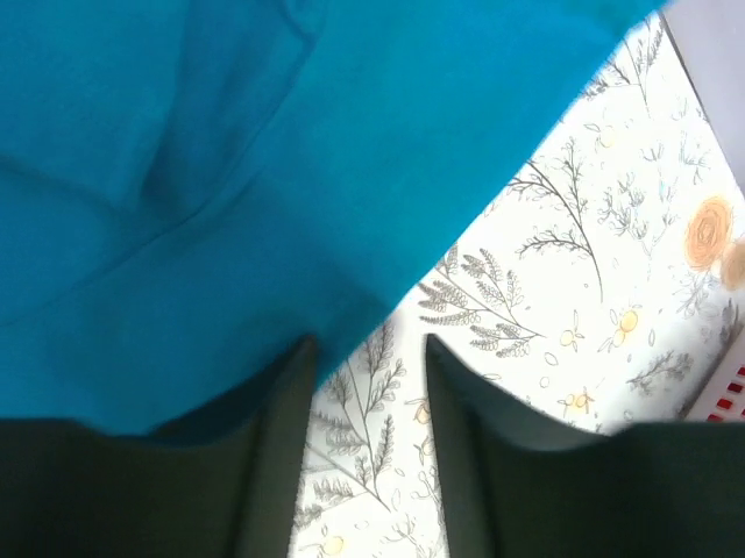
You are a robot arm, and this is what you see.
- How far ahead along the tool axis is the teal cloth near column 236, row 174 from the TCP? Give it in meters.
= 0.02
- Do we move right or left to line up with the teal cloth near column 236, row 174?
= left
